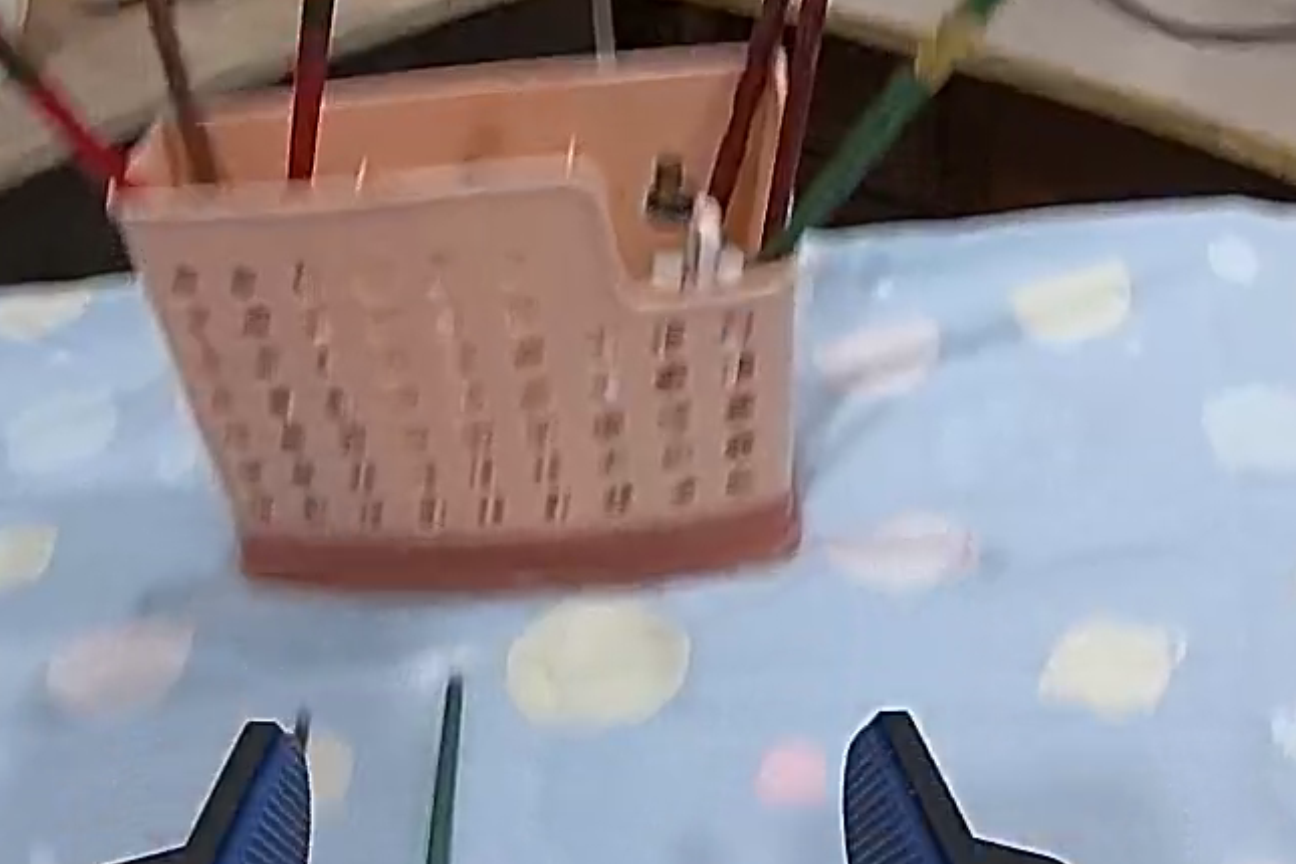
**Question:** A crop window starts centred on the image; to move it farther from the green chopstick at pixel (441,820), should it slide left or right?
**Answer:** right

**Question:** To swap the places of the green chopstick at pixel (441,820) and the dark red chopstick at pixel (93,149), which way in the image must the dark red chopstick at pixel (93,149) move, left or right?
**Answer:** right

**Question:** Which side edge of the image is the dark red chopstick at pixel (93,149) not close to, right or left?
**Answer:** right

